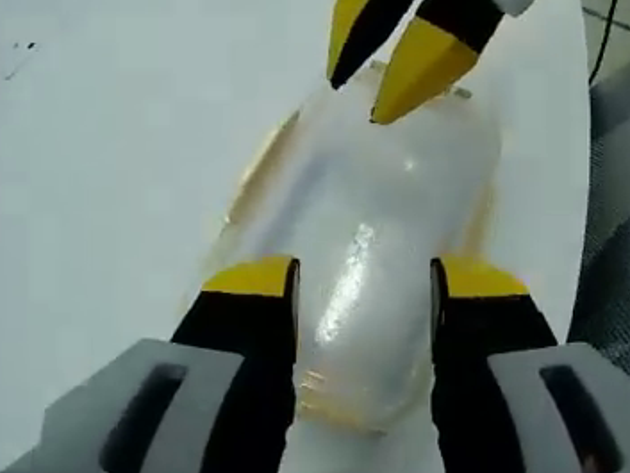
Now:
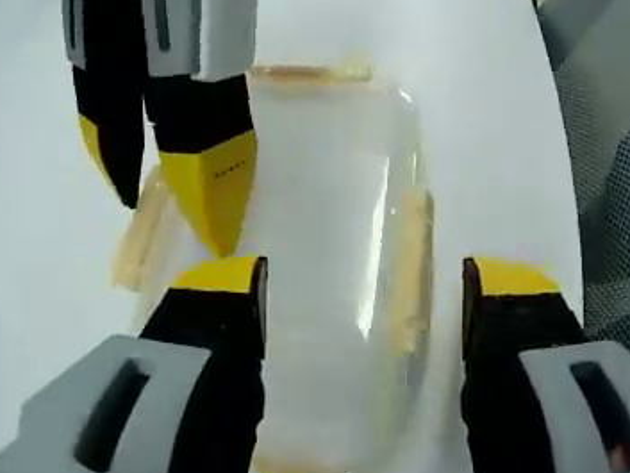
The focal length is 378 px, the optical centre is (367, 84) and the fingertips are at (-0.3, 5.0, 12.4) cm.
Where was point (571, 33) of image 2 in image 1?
[616, 115]
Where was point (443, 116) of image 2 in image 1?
[517, 158]
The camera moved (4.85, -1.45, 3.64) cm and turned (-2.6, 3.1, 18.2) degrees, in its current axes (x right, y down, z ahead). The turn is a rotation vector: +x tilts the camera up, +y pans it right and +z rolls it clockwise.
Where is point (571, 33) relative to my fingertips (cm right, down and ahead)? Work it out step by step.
Same point in image 1: (616, 115)
Lens distortion: too large to triangulate
Depth by eye: about 27.3 cm
Right of the camera: about 16.6 cm
Down from the camera: about -4.2 cm
From the fingertips = (right, down, depth) - fingertips = (16.6, -4.2, 27.3) - (-0.3, 5.0, 12.4) = (16.9, -9.2, 14.9) cm
Between the fingers? no
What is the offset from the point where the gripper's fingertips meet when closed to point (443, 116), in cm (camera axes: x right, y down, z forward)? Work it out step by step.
Same point in image 1: (517, 158)
Lens distortion: too large to triangulate
Depth by eye: about 23.8 cm
Right of the camera = (x - centre x) * depth / focal length = (443 - 367) * 23.8 / 378 = 4.8 cm
Down from the camera = (y - centre y) * depth / focal length = (116 - 84) * 23.8 / 378 = 2.0 cm
From the fingertips = (right, down, depth) - fingertips = (4.8, 2.0, 23.8) - (-0.3, 5.0, 12.4) = (5.1, -3.0, 11.4) cm
Between the fingers? no
